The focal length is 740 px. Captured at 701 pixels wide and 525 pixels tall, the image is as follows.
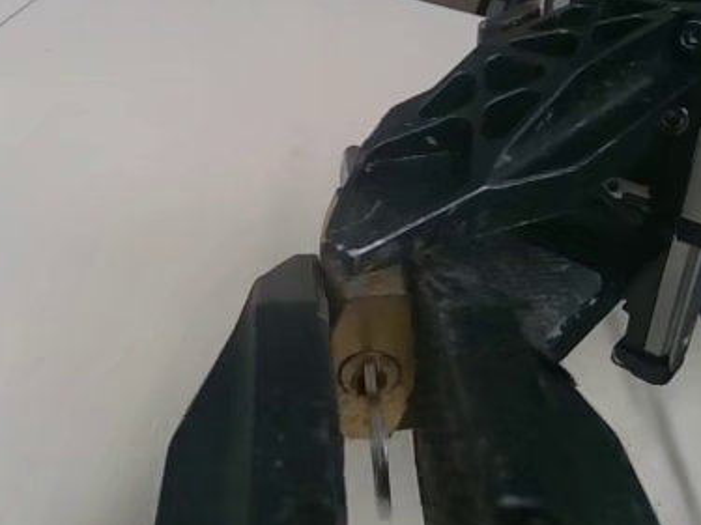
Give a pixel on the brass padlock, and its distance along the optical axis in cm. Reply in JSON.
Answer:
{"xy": [369, 354], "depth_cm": 8.8}

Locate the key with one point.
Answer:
(378, 479)

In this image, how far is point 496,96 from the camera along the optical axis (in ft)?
0.343

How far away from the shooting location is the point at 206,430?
67 millimetres

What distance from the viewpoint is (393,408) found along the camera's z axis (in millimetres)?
91

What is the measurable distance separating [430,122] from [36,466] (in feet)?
0.569

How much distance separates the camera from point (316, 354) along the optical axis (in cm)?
7.3

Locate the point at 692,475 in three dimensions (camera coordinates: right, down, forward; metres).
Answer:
(0.120, 0.075, 0.270)

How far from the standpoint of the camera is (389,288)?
8.7cm

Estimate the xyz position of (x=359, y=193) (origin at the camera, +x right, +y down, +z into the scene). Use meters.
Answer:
(0.001, -0.009, 0.091)

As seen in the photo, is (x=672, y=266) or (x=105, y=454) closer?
(x=672, y=266)

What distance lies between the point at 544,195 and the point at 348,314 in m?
0.031

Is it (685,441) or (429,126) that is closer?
(429,126)

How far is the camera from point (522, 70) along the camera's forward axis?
111 mm

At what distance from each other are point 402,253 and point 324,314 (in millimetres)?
15

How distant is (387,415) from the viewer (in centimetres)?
9.1

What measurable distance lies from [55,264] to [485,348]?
9.34 inches

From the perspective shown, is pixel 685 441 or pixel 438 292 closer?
pixel 438 292

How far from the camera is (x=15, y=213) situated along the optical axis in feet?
0.940
